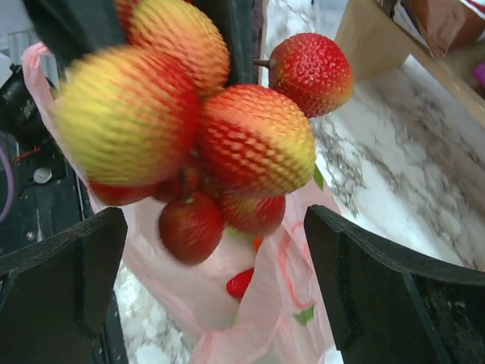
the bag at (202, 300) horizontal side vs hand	Left.
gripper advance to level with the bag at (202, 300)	6.7 centimetres.
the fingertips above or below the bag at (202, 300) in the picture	Above.
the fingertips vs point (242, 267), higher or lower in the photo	Higher.
